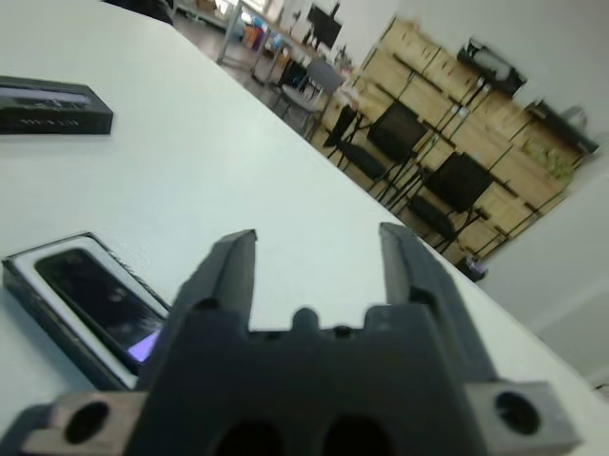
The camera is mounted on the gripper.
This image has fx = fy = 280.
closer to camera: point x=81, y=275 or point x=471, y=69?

Point x=81, y=275

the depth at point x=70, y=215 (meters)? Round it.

0.21 m

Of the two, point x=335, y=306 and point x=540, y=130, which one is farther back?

Point x=540, y=130

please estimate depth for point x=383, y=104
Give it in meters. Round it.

2.91 m

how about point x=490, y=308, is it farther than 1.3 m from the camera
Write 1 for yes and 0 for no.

0

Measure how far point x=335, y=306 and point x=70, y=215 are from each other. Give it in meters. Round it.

0.24 m

